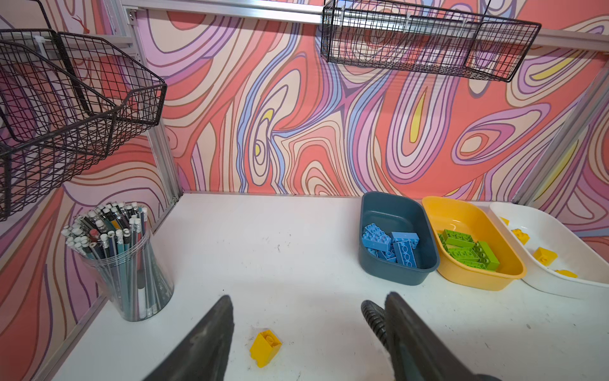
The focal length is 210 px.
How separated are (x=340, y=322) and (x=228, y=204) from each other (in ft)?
1.41

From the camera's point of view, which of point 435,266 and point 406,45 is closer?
point 435,266

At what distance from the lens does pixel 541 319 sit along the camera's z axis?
416 mm

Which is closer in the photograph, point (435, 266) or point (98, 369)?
point (98, 369)

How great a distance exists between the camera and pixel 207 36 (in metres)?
0.51

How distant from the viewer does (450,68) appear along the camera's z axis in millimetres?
521

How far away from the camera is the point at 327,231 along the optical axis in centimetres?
57.1

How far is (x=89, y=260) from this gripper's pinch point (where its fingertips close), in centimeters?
35.5

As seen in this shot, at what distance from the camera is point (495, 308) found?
1.404 feet

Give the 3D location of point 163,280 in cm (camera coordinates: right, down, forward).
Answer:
(-26.0, 15.8, 38.5)

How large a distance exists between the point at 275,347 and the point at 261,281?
0.13 metres

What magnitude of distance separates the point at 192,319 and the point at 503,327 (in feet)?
1.88

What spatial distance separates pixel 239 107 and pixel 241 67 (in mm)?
94

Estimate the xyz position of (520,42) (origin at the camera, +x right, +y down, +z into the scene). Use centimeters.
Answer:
(52.9, -33.3, 52.4)

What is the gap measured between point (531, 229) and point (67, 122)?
1.11 metres

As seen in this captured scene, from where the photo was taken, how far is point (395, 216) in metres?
0.63

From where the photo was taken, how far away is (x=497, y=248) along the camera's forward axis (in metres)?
0.51

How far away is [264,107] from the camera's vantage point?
601mm

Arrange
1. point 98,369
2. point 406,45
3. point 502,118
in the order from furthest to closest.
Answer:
point 502,118, point 406,45, point 98,369

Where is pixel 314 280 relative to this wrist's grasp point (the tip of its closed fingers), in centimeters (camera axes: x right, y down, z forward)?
(1.7, 13.5, 36.0)

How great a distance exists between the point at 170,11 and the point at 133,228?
0.47m

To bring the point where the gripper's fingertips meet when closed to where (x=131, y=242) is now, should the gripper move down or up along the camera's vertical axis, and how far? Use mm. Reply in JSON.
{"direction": "down", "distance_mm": 24}

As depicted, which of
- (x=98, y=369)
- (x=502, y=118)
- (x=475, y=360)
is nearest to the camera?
(x=98, y=369)

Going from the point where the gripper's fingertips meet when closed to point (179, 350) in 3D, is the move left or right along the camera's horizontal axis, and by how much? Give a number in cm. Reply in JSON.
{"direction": "left", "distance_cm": 3.8}

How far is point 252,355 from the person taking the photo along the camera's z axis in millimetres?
331

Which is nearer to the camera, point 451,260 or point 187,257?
point 451,260

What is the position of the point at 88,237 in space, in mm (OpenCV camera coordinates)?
(-283, 61, 275)
